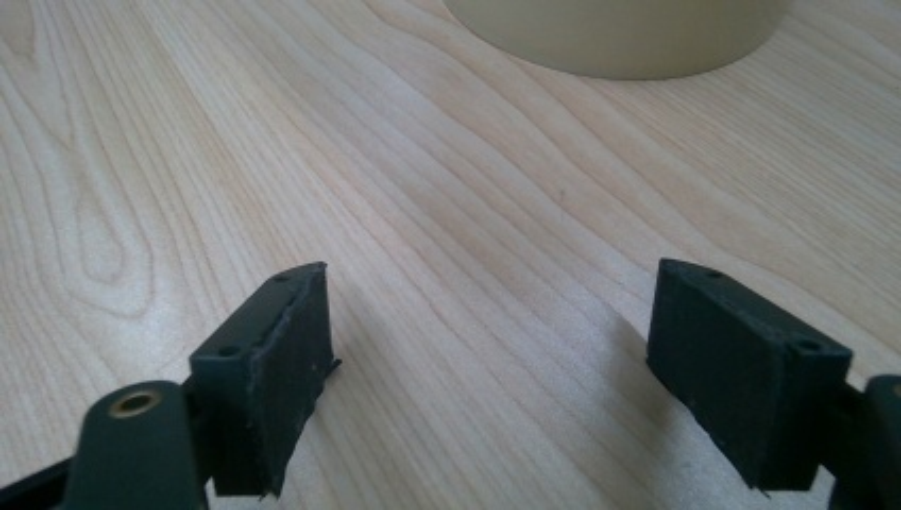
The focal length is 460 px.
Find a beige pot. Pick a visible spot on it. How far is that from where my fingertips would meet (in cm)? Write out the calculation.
Where the fingertips would meet: at (486, 281), depth ~ 11.2 cm
Beige pot: at (623, 39), depth ~ 13.9 cm
Forward = object depth - fingertip depth = 13.9 - 11.2 = 2.7 cm
Right of the fingertips ~ 4.4 cm
Down from the fingertips ~ -7.2 cm
Distance = sqrt(forward**2 + right**2 + down**2) = sqrt(2.7**2 + 4.4**2 + (-7.2)**2) = 8.9 cm
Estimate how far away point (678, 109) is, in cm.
14.2
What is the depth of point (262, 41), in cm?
16.1
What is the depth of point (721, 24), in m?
0.14
